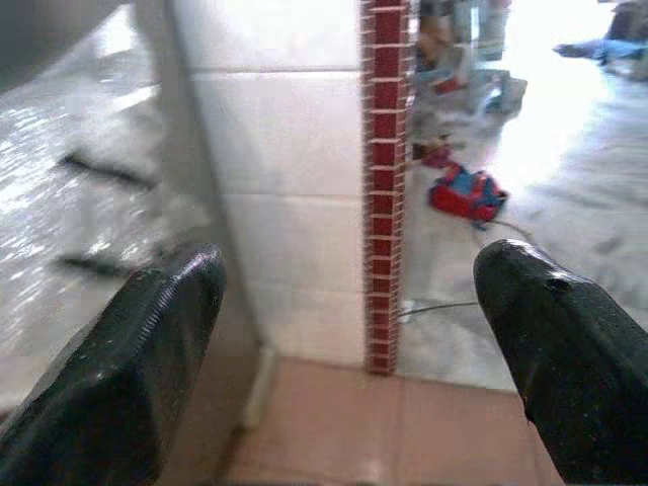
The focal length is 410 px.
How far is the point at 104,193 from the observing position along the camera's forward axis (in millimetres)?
316

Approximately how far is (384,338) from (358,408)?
6.92 inches

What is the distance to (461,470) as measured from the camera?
867 millimetres

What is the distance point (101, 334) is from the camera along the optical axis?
6.2cm

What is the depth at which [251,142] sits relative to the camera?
78.7 cm

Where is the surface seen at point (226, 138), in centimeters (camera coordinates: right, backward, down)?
(-19.2, -79.2, -20.3)

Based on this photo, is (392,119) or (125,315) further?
(392,119)

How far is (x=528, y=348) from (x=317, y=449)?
0.941 m

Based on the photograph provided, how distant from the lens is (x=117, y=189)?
1.058 ft

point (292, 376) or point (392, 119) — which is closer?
point (392, 119)

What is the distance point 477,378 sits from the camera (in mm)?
1030

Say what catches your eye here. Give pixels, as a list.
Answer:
- thin cable (436, 307)

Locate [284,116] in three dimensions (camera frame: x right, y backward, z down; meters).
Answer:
(-0.077, -0.749, -0.230)

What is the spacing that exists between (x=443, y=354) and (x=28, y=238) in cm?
99.8

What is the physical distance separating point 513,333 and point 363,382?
1.008 meters

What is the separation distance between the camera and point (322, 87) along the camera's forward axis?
0.706 meters

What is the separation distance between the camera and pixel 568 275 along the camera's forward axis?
7.7 cm

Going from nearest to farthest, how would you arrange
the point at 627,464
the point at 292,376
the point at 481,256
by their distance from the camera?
the point at 627,464 < the point at 481,256 < the point at 292,376
